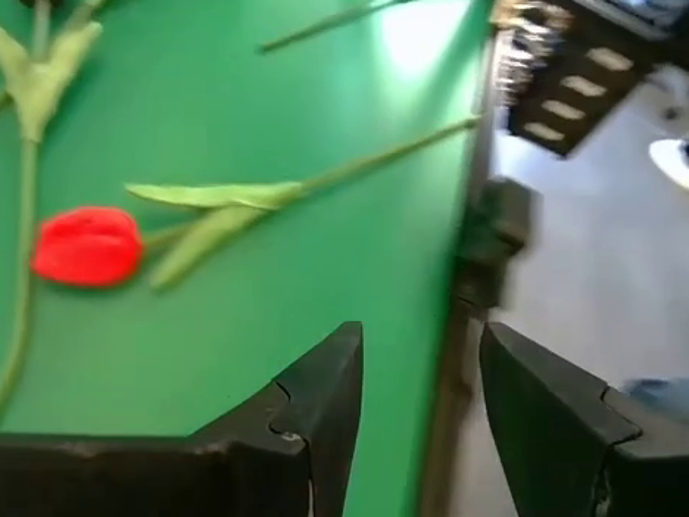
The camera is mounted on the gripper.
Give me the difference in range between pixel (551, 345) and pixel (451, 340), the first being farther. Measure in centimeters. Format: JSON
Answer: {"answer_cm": 110.0}
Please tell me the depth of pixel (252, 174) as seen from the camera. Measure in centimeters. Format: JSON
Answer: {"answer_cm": 29.8}
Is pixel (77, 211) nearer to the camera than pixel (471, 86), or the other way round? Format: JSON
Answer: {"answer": "pixel (77, 211)"}
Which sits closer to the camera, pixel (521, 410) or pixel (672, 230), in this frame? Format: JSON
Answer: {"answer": "pixel (521, 410)"}
